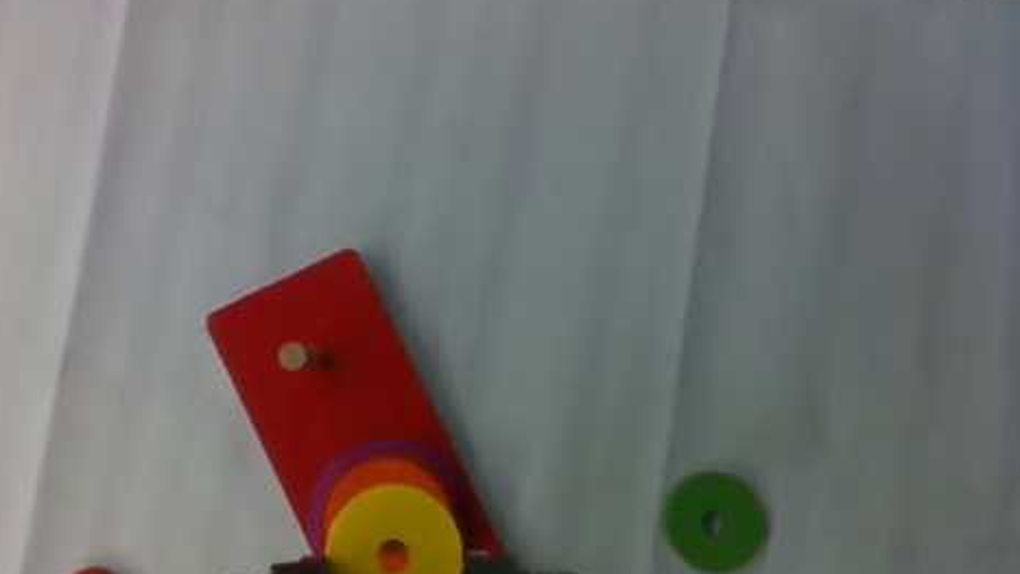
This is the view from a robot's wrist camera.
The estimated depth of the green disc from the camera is 35 centimeters.
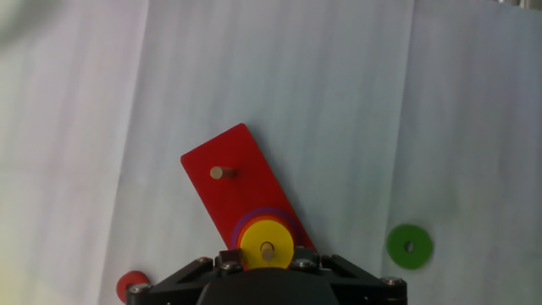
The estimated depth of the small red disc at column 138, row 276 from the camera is 30 centimeters.
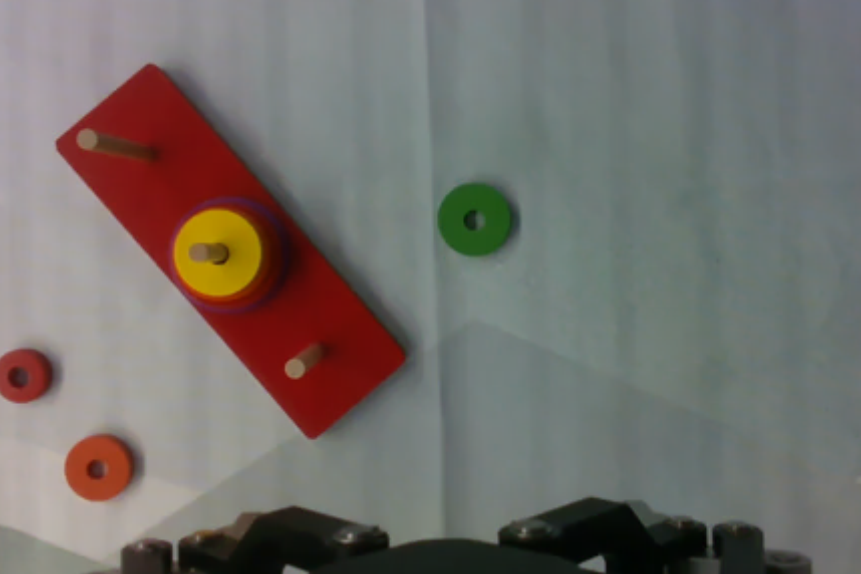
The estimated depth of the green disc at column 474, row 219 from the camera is 42 centimeters.
